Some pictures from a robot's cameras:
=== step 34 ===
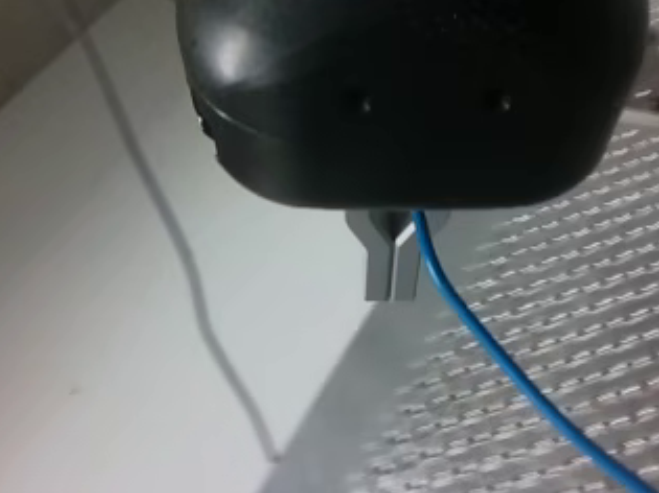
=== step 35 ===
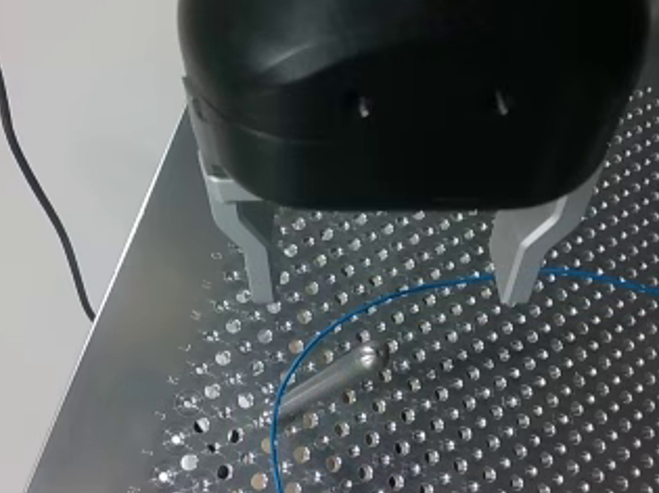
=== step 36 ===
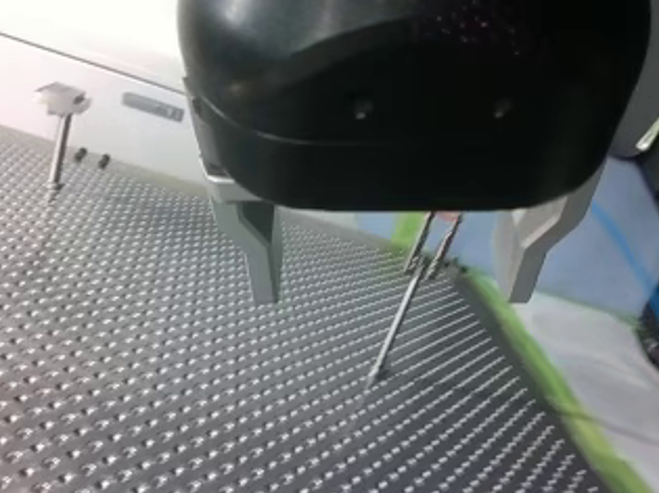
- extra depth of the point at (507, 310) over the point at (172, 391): 16.0 inches.
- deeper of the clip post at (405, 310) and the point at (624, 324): The point at (624, 324).
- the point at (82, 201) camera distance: 27.8 inches.
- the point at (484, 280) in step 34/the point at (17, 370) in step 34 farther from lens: The point at (17, 370) in step 34.
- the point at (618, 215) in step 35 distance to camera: 20.0 inches.
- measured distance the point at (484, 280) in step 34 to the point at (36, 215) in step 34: 17.1 inches.
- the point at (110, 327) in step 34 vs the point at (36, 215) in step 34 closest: The point at (110, 327) in step 34.
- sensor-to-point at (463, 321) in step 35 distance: 16.9 inches.
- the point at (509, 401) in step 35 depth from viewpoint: 16.7 inches.
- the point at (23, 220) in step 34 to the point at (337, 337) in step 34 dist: 14.4 inches.
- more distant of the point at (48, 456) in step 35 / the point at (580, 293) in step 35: The point at (580, 293) in step 35.
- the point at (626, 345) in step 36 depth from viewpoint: 37.0 inches.
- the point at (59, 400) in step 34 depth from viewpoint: 18.1 inches.
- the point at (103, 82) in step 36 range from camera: 49.6 inches.
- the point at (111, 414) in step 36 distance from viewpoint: 16.1 inches.
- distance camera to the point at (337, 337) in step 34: 16.6 inches.
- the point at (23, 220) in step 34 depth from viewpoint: 24.3 inches.
